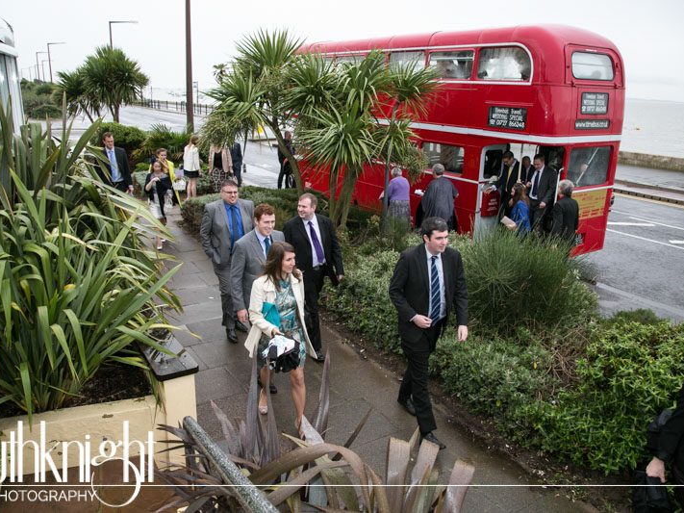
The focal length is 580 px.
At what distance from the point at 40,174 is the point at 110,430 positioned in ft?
7.27

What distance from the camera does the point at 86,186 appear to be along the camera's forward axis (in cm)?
502

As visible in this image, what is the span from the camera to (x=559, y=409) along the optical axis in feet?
15.4

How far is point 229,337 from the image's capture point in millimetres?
6780

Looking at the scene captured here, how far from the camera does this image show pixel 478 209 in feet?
36.1

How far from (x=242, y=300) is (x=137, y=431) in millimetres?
1593

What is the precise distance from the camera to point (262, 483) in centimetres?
195

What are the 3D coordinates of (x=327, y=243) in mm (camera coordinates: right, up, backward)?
(-158, 136, -6303)

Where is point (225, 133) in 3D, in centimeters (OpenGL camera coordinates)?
(-192, 202, -949)

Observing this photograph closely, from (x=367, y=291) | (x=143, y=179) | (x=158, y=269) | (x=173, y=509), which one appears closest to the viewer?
(x=173, y=509)

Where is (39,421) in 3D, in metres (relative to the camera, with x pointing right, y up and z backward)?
(-2.06, -1.12, -3.91)

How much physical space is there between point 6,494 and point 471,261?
4674mm

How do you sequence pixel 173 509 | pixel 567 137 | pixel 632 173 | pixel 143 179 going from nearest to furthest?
pixel 173 509 → pixel 567 137 → pixel 143 179 → pixel 632 173

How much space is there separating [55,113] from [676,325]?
2918 centimetres

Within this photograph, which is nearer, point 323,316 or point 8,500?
point 8,500

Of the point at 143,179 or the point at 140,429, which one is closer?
the point at 140,429

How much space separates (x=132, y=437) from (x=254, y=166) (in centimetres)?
2153

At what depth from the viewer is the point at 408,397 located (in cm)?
542

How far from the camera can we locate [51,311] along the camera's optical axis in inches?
146

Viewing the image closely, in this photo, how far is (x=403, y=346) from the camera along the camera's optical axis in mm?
5021

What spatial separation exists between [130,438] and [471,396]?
9.44 ft

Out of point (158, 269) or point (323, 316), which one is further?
point (323, 316)

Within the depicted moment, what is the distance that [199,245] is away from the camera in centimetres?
1089
